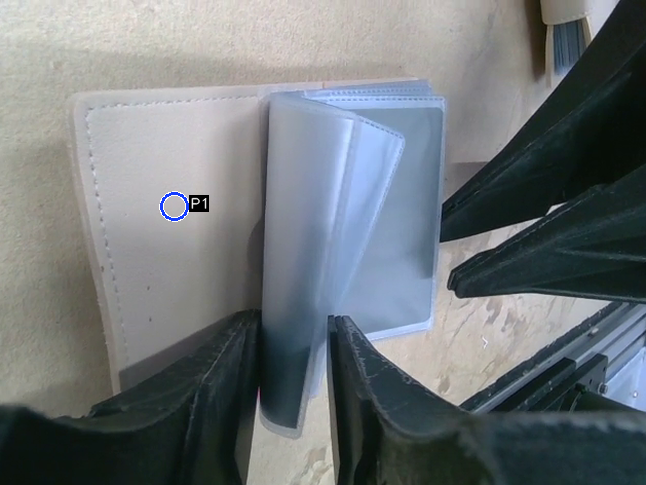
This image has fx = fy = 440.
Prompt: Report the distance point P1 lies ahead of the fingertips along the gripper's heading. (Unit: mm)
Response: 10 mm

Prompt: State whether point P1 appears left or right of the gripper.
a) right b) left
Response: b

